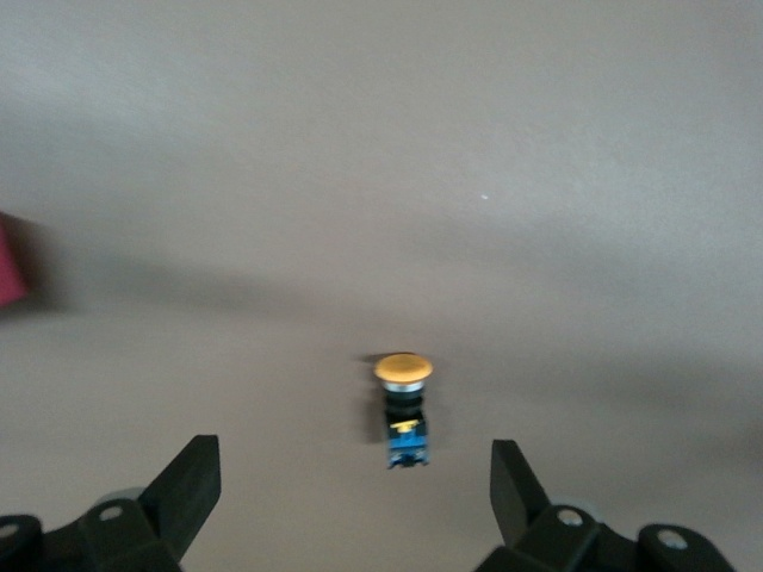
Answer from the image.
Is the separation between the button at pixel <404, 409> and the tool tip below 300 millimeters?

Yes.

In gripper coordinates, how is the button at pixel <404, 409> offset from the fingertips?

24 millimeters to the right, 34 millimeters down, 156 millimeters forward.

